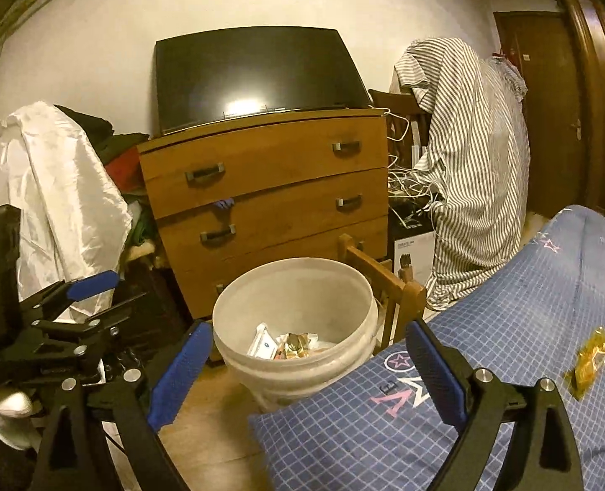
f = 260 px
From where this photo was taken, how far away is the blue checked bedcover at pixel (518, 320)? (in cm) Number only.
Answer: 26.8
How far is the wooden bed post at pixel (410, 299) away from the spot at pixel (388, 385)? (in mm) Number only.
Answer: 144
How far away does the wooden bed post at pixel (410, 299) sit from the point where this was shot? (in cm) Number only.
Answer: 33.9
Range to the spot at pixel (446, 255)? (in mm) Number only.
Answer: 1000
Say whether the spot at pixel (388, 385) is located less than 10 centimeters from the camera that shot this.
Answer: nope
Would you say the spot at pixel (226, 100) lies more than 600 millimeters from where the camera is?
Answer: yep
